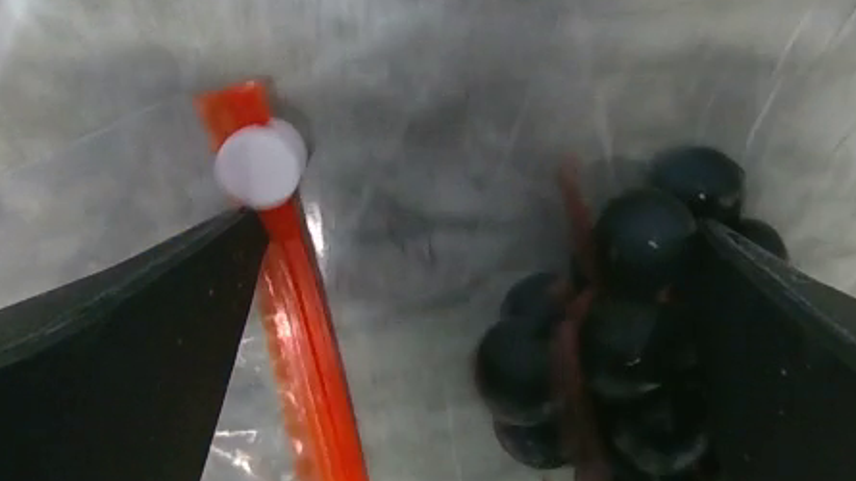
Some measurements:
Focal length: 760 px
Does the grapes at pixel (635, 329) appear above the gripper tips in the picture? no
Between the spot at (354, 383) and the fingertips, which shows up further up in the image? the fingertips
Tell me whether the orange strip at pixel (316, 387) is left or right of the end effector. left
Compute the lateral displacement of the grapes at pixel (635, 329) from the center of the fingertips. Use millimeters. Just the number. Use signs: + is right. 31
